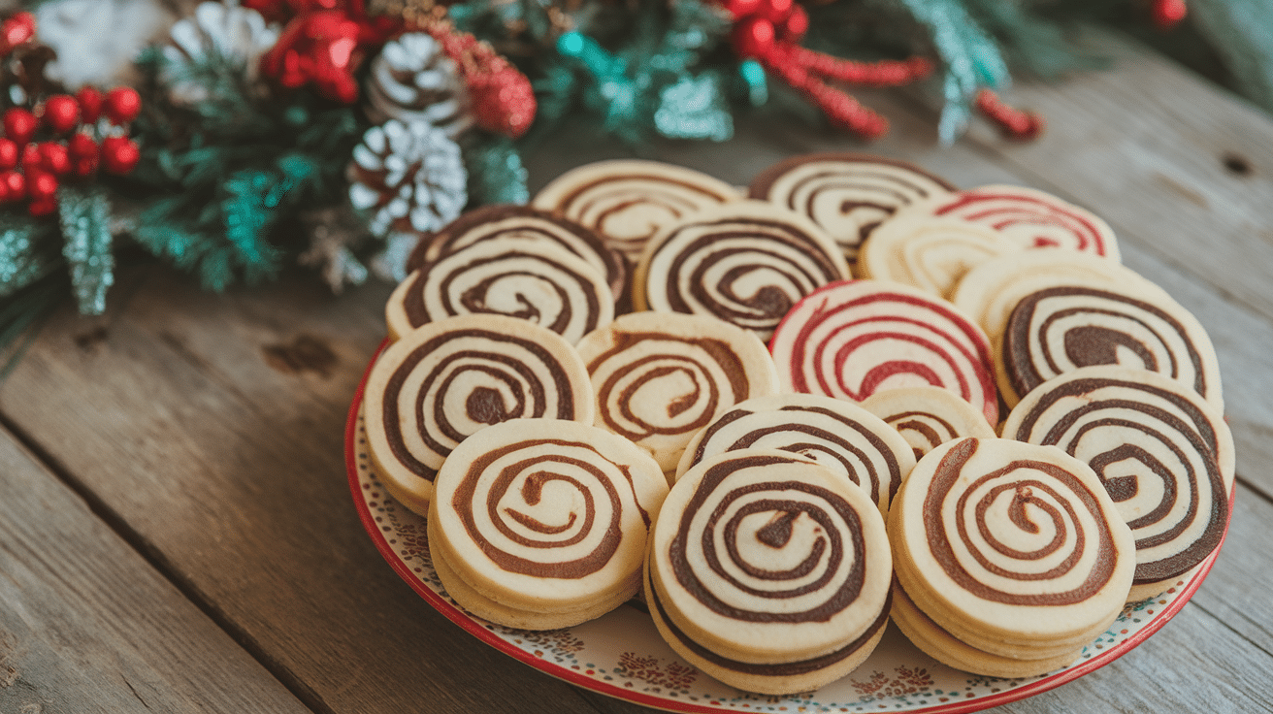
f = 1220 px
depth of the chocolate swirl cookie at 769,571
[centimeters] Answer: I'd estimate 29.9 cm.
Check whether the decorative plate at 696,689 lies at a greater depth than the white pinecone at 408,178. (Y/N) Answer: N
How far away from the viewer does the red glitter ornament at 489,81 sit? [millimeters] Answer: About 417 mm from the camera.
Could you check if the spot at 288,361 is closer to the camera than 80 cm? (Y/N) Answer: Y
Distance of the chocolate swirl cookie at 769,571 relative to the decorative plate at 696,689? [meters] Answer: Around 0.034 m, point to point.
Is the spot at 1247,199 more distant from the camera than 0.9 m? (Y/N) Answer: N
